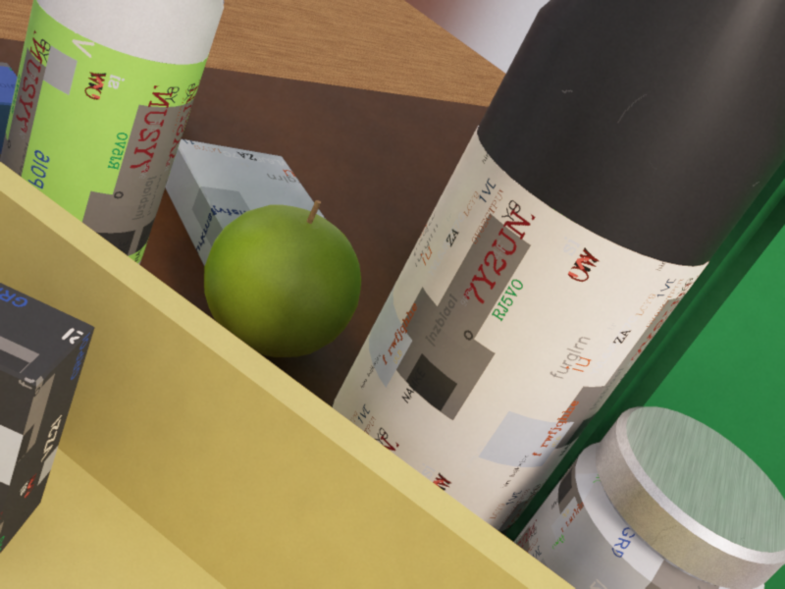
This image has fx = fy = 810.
Q1. Is point [225, 24] nearer to the camera than point [487, 78], or the other way round?
A1. Between point [225, 24] and point [487, 78], the nearer to the camera turns out to be point [225, 24].

Q2. If I'm looking through this camera, how far away is point [488, 499]?
A2. Looking through the camera, point [488, 499] is about 24.9cm away.

Q3. Estimate how far from the lens point [266, 351] is.
A3. Point [266, 351] appears at a camera distance of 33.8cm.

Q4. How far away does point [114, 95] sit from the point where this was shot?
A4. The distance from the camera to point [114, 95] is 28.1cm.

Q5. More than 40cm between the camera and point [472, 212]?
A5. No.

Q6. What distance separates point [79, 284] from the camera?
A6. The camera is separated from point [79, 284] by 23.8cm.

